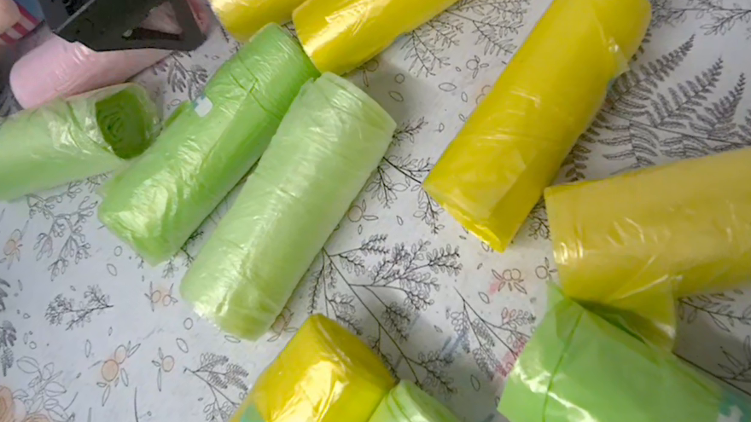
From the camera's spot, on which side of the labelled green roll located at (332, 140) should I tell someone to look for the labelled yellow roll located at (491, 176), left or right? Format: JSON

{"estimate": "right"}

For a vector drawn from the labelled green roll located at (332, 140) to the labelled yellow roll located at (491, 176) in image coordinates, does its horizontal component point left or right? Format: JSON

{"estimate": "right"}

